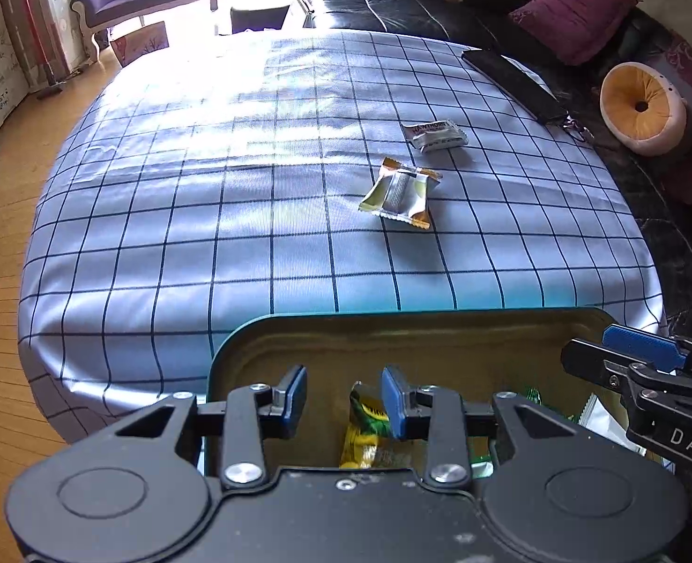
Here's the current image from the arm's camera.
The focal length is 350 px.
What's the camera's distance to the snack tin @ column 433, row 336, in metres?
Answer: 0.219m.
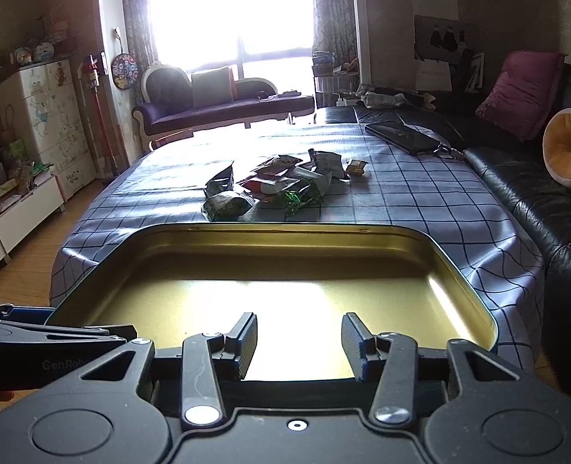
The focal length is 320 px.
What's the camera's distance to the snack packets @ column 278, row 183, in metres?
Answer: 0.407m.
